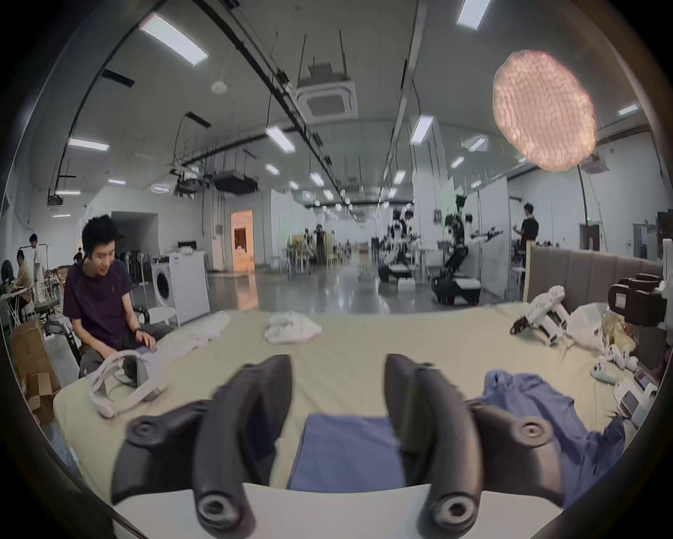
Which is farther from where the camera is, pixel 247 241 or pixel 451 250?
pixel 247 241

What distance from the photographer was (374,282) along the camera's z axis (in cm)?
430.4

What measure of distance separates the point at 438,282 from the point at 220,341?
2.60 meters

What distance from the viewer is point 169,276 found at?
1774 mm

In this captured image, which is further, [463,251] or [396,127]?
[396,127]

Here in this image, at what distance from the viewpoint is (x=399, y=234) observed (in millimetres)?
3977

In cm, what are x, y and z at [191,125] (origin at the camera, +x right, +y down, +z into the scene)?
(-469.2, -464.1, 409.6)

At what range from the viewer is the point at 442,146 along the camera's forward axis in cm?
496.0

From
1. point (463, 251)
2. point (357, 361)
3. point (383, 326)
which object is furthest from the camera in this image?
point (463, 251)

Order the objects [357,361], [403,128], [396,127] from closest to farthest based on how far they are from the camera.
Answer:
[357,361]
[396,127]
[403,128]

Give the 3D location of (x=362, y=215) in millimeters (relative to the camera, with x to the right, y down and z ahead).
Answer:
(982, -2082, 7354)

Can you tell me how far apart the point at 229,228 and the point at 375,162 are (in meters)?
6.25

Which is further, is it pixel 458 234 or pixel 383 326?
pixel 458 234

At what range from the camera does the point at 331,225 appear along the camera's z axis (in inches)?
290.30

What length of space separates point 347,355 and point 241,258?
7394 millimetres

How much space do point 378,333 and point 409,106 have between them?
21.013ft

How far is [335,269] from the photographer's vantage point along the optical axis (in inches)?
242.09

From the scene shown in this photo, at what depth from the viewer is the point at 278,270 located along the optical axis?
633.5 centimetres

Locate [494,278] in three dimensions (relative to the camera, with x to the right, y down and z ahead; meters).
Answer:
(2.502, 0.130, 2.502)

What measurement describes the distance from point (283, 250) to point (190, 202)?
4161mm

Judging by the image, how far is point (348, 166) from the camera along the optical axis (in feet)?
24.02

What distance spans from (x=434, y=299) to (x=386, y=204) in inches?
204.07

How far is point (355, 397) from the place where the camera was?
42.8 centimetres
